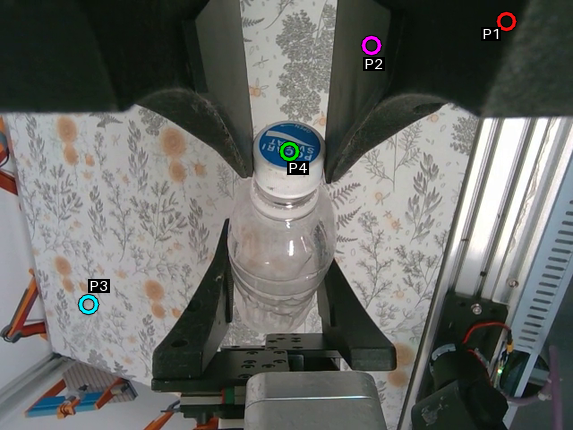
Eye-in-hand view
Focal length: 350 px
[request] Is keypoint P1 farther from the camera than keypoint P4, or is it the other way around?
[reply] keypoint P4
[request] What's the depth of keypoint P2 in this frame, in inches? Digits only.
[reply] 2.7
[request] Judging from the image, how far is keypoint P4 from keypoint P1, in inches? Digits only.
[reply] 4.2
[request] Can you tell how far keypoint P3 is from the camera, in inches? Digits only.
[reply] 26.4
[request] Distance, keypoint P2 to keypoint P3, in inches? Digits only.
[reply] 29.4
